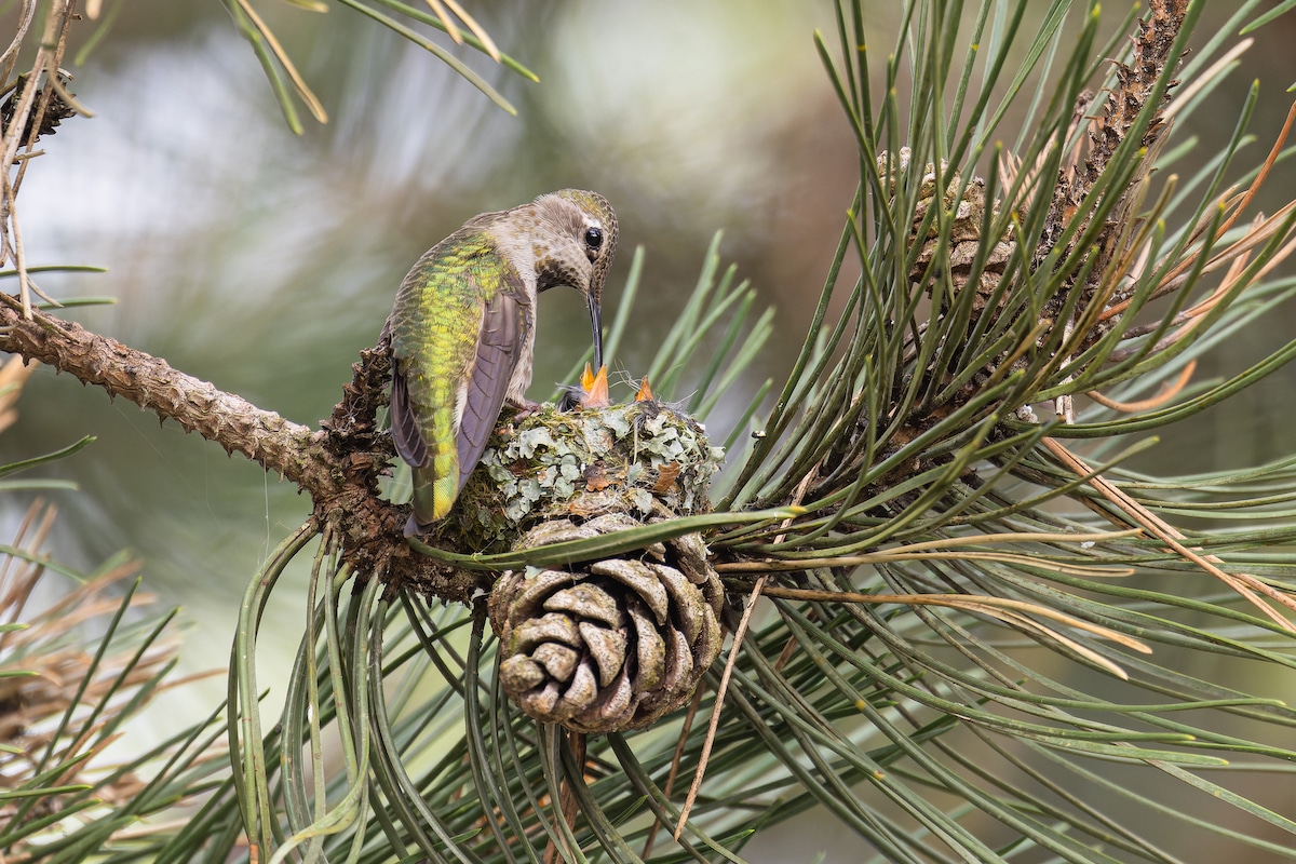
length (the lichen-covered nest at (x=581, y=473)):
5.8 cm.
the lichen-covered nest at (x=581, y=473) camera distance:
29.4 cm.
